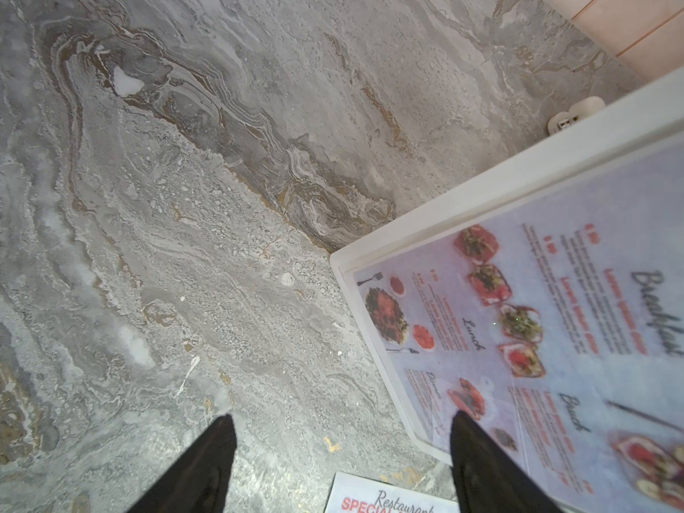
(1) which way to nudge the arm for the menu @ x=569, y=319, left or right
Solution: right
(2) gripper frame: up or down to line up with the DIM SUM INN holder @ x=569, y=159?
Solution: up
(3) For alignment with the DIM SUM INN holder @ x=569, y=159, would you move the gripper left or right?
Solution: right
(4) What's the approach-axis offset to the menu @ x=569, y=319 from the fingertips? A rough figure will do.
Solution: approximately 1 in
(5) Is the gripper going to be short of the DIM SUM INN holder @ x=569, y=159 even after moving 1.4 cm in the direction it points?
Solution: yes
